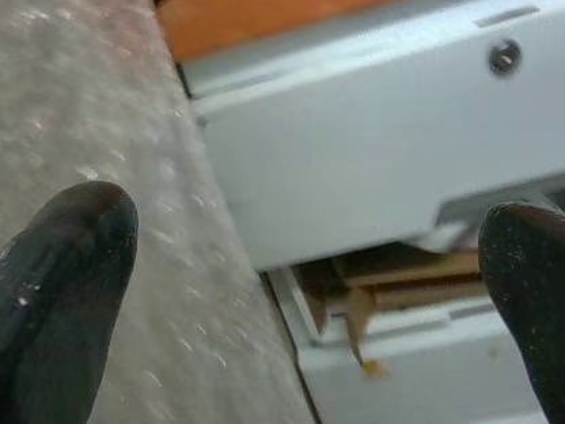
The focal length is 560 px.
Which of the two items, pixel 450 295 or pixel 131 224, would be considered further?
pixel 450 295

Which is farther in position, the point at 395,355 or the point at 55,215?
the point at 395,355

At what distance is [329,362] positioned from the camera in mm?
528

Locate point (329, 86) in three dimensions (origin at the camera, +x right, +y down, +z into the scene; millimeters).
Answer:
(30, -82, 359)

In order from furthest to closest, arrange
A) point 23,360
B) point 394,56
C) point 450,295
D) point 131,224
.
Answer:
point 450,295 > point 394,56 > point 131,224 > point 23,360

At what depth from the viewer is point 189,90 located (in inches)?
14.79

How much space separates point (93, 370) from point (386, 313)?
46.7cm

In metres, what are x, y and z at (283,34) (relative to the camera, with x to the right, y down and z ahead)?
(0.000, -0.117, 0.359)

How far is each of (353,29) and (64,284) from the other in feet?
1.084

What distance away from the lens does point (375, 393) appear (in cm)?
55.3

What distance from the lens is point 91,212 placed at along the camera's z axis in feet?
0.269

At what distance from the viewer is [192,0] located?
1.086 feet

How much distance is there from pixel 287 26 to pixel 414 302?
288mm

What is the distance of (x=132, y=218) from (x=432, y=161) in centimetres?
32.7

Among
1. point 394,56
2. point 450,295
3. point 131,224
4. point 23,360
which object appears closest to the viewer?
point 23,360

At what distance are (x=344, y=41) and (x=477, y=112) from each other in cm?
10.3

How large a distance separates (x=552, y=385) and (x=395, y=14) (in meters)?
0.319

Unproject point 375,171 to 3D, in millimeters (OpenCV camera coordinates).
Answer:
(67, -29, 398)

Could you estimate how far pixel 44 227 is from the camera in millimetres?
74

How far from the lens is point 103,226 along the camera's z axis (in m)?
0.084

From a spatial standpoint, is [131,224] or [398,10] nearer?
[131,224]

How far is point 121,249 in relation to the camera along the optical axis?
0.308 ft

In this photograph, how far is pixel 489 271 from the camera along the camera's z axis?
103 mm
